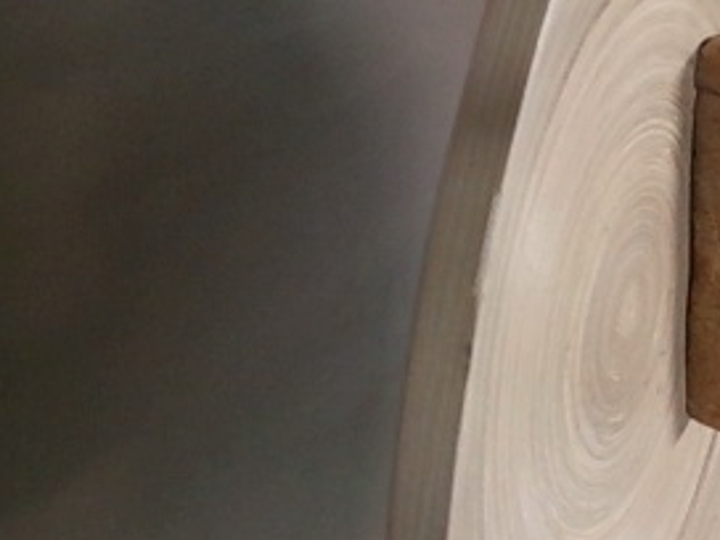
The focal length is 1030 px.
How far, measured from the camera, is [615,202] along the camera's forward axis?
0.643 feet

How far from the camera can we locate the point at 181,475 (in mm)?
285

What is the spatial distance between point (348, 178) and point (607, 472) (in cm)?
16.1

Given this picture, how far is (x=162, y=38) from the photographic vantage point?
0.855 ft

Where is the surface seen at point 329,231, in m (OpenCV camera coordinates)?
(-0.009, -0.012, 0.341)

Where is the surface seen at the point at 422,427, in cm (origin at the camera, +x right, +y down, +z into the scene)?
(0.7, 1.8, 11.9)

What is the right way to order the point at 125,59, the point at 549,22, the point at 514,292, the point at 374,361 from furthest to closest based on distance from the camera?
the point at 374,361, the point at 125,59, the point at 514,292, the point at 549,22

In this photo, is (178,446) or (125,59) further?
(178,446)

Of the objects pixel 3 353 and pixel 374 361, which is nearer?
pixel 3 353

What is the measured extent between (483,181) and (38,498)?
0.161 m

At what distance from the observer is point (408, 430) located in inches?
4.74

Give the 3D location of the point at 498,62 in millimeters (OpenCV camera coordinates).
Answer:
(17, -24, 121)

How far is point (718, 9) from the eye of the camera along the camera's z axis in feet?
0.702

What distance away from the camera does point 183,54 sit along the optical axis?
268 mm

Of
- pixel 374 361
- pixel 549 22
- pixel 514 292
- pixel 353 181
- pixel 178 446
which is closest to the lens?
pixel 549 22

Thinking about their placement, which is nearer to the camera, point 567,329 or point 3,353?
point 567,329

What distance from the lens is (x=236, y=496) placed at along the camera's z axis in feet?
1.013

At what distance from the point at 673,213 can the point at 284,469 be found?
0.165m

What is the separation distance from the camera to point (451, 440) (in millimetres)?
118

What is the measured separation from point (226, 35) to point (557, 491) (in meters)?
0.155

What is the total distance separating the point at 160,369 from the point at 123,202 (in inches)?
1.80

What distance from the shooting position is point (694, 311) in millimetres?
232

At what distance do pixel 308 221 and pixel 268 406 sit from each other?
2.33 inches
